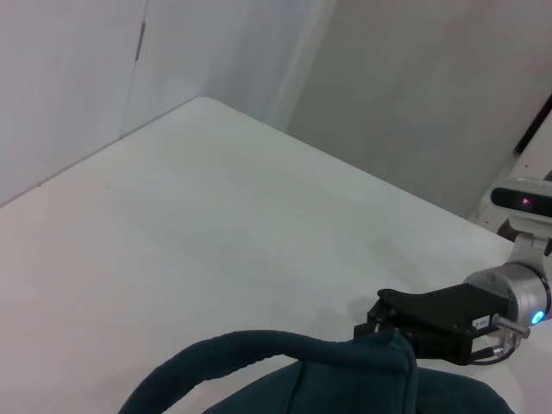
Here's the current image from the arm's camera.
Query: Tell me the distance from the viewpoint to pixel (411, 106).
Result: About 1727 millimeters
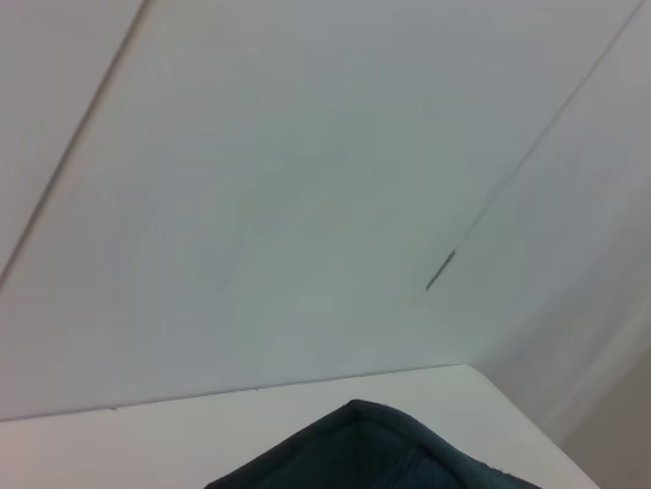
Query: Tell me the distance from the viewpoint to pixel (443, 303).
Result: About 705 millimeters
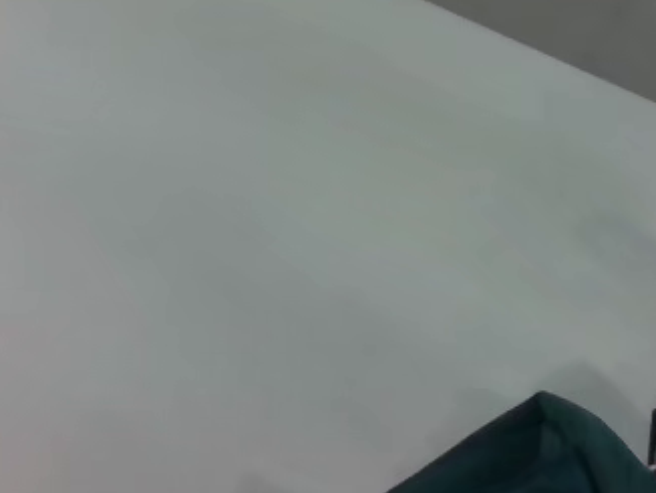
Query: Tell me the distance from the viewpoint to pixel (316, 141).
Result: About 636 millimeters
